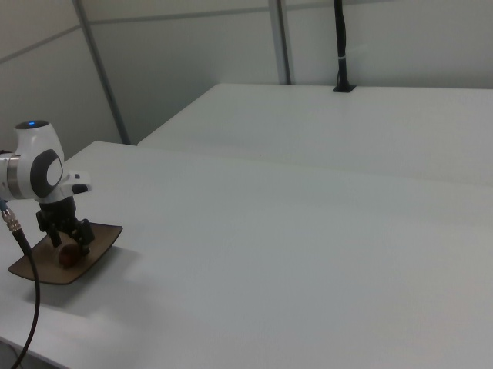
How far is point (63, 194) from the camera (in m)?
1.054
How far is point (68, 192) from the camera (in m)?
1.059
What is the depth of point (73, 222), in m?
1.106
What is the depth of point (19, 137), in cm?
96.0
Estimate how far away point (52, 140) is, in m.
1.000
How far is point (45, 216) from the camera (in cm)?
108.4
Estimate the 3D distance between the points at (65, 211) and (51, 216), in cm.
3.0
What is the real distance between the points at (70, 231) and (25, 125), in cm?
27.8
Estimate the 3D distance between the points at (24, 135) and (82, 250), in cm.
32.6
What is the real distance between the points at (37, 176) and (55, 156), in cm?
7.4
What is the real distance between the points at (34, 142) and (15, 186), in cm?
9.9
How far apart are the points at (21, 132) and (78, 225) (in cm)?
25.0
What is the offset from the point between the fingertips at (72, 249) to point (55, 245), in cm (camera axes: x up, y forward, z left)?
0.9, 0.5, 4.5
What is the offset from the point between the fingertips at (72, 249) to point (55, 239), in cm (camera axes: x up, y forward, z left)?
2.5, 0.3, 4.2
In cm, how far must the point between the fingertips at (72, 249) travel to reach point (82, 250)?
5.3
